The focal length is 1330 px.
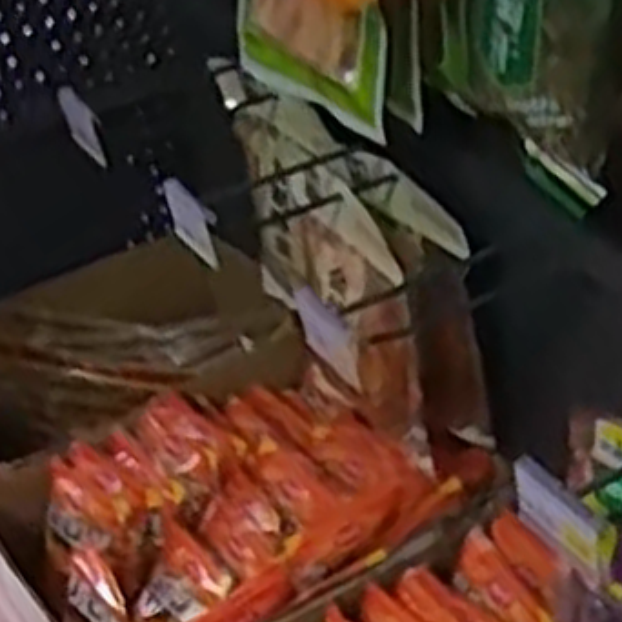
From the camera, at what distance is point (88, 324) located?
4.381ft

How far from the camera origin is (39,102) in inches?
50.81

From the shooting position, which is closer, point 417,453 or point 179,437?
point 417,453

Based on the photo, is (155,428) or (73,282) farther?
(73,282)

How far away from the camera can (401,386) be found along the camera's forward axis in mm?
963

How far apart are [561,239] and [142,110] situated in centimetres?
55.1

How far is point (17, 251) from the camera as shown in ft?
4.50

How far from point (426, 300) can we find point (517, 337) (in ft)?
0.28

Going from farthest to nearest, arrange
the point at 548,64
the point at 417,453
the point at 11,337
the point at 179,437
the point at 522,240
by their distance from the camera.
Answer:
the point at 11,337
the point at 179,437
the point at 417,453
the point at 522,240
the point at 548,64

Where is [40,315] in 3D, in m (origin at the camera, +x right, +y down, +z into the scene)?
(-0.262, 0.005, 1.306)

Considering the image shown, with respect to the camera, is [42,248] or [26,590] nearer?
[26,590]

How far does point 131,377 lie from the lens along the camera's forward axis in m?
1.31

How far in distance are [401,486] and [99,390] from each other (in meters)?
0.39

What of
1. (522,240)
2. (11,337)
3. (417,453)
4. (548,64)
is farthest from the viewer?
(11,337)

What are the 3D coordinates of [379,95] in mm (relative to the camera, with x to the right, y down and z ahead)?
(41, -130, 817)

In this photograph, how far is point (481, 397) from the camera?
39.73 inches

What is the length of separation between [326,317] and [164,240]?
23.73 inches

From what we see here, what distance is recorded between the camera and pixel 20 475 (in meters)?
1.11

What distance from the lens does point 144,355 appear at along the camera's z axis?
1.34 meters

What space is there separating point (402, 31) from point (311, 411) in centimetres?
46.0

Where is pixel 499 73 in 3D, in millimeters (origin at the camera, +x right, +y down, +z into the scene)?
(105, -132, 755)

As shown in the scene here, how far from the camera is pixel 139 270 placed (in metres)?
1.35

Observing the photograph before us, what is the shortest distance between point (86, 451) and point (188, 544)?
11.8 cm
